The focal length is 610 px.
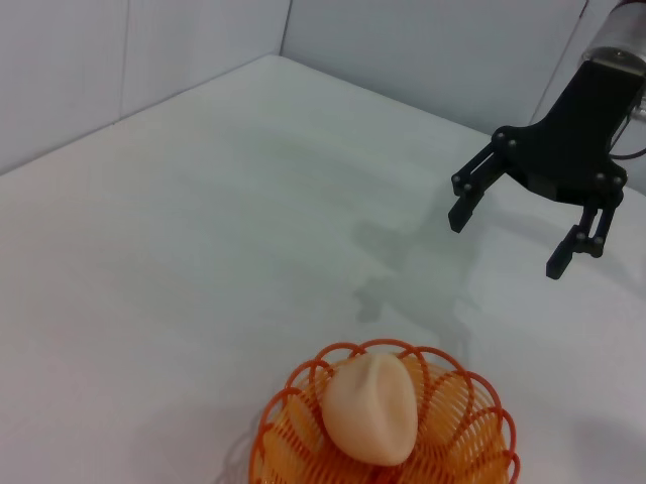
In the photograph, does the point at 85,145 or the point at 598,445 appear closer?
the point at 598,445

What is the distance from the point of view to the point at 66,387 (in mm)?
363

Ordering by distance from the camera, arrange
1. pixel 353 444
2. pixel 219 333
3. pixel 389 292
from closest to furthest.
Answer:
pixel 353 444 < pixel 219 333 < pixel 389 292

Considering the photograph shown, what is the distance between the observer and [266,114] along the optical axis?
0.74 m

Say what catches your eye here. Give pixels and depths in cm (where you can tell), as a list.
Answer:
- basket [474,435]
- pastry [370,406]: 32.8 cm

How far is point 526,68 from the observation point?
81.9cm

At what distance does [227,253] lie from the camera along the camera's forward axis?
19.83 inches

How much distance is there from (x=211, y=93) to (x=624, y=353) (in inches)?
20.83

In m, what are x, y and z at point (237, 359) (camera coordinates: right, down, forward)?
(-0.053, 0.077, 0.413)

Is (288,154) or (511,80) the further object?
(511,80)

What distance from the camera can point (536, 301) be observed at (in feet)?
1.83

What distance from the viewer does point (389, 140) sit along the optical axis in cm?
77.1

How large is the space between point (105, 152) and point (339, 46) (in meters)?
0.44

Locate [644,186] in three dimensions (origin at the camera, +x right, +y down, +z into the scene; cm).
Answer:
(45.6, -8.2, 86.3)

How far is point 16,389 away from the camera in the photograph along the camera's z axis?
35.4cm

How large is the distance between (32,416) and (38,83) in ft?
0.94

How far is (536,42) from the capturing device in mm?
801

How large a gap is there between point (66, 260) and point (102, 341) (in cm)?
8.5
